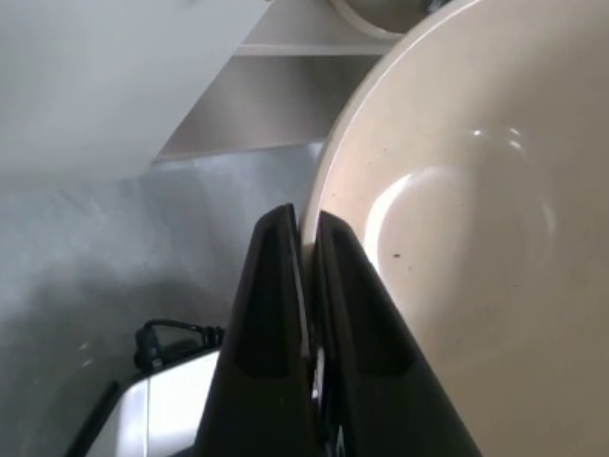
* **the point at 534,230 distance to camera:** 181 mm
* **camera depth of the point at 9,126:** 397 mm
* **the point at 565,312 distance to camera:** 177 mm
* **the point at 152,65 camera distance:** 372 mm
* **which nearer the point at 568,152 vs the point at 177,184:** The point at 568,152
* **sensor-to-point at 172,101 distance:** 458 mm
* **point-to-point distance the point at 172,101–the point at 9,126:** 139 mm
